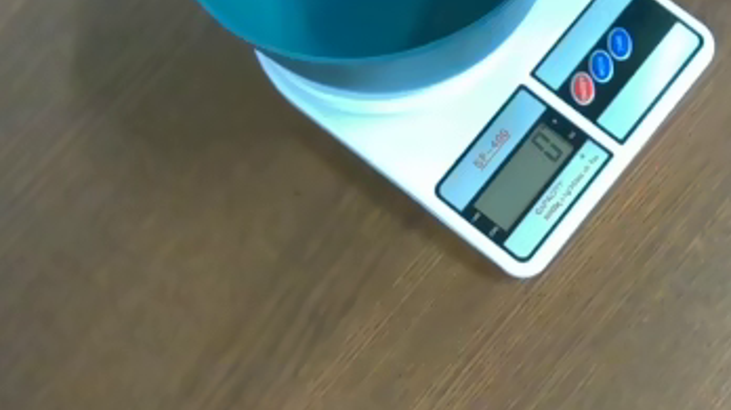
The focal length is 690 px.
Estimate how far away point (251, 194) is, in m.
0.354
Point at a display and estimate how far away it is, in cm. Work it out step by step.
Pixel: (545, 152)
Edge pixels: (491, 218), (558, 134)
Size in pixels = √((558 - 491)² + (218 - 134)²) = 107 px
Actual size ≈ 5.1 cm
Depth = focal length × actual size / size in pixels = 690 × 5.1 / 107 = 32.9 cm
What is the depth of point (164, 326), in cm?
34.4
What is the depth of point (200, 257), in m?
0.350
